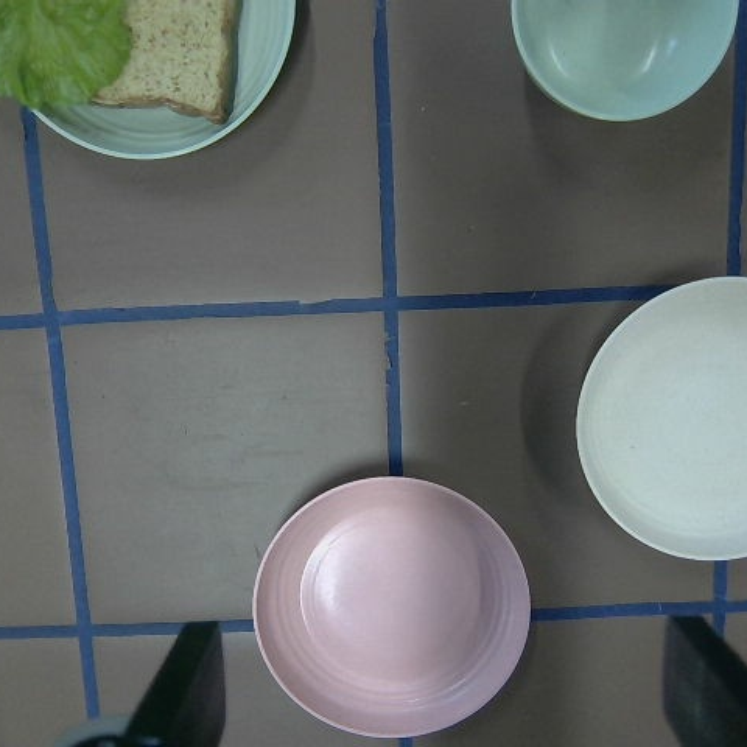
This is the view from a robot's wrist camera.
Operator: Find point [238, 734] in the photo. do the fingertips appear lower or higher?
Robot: higher
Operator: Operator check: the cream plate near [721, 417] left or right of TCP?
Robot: right
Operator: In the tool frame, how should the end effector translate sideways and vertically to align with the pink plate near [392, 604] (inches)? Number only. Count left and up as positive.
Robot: 0.2, -6.2
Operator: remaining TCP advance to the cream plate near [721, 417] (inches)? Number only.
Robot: 14.1
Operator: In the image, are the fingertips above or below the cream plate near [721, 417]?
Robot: below
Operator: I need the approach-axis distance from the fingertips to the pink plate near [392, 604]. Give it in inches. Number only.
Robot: 14.7
